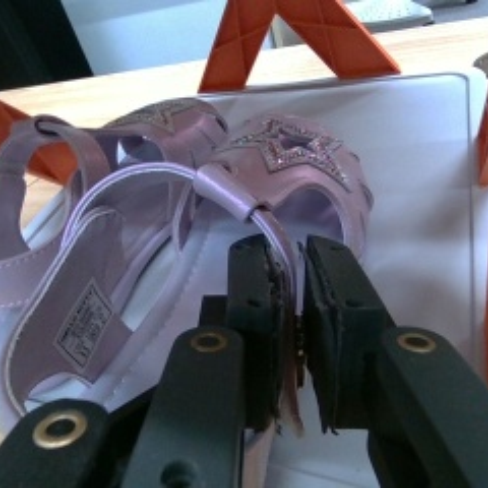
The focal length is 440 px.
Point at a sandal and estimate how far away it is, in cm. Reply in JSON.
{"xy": [281, 177], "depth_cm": 13.2}
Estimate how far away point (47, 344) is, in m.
0.122
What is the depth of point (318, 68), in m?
0.334
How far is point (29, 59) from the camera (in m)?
1.303
